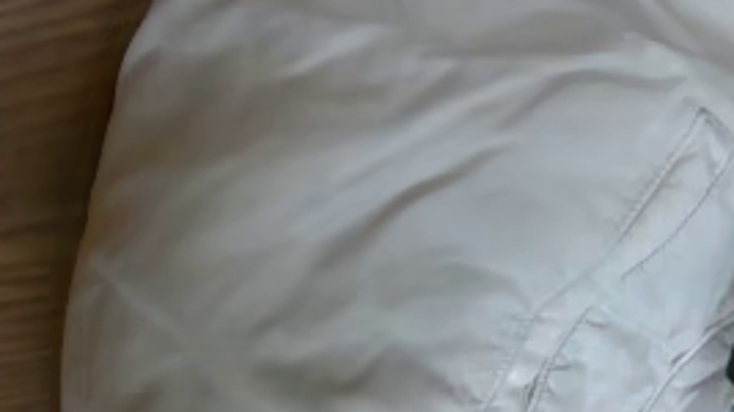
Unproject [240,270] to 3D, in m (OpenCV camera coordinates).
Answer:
(-0.031, 0.017, 0.237)

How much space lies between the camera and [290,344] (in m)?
0.240

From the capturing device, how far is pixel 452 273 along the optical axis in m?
0.246

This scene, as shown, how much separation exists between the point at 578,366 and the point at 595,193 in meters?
0.064

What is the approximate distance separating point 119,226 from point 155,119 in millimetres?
29

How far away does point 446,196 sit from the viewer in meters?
0.240

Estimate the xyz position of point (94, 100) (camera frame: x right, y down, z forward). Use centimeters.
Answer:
(-8.1, -3.2, 29.9)

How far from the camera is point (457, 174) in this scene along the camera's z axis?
24.0 centimetres

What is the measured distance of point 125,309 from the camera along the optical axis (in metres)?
0.239

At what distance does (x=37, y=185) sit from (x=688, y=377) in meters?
0.224

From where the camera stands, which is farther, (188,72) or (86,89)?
(86,89)

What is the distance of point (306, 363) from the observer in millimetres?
241

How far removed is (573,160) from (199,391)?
0.116 metres

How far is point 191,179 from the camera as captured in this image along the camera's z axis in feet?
0.778

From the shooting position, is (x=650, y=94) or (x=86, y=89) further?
(x=86, y=89)

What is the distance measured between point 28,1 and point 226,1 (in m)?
0.078

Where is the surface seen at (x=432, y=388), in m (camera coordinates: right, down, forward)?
(0.019, 0.052, 0.253)

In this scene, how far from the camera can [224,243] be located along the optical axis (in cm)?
23.6

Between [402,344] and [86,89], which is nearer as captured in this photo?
[402,344]

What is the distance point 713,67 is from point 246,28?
134 mm

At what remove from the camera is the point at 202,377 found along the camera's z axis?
238 millimetres
